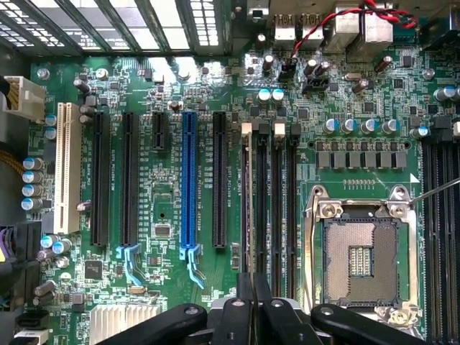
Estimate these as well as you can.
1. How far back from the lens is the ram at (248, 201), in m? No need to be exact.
Approximately 0.19 metres
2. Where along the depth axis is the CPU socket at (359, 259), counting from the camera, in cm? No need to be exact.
Approximately 19 centimetres
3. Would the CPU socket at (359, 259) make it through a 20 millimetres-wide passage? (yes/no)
No
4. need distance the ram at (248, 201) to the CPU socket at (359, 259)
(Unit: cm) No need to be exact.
Approximately 8 centimetres
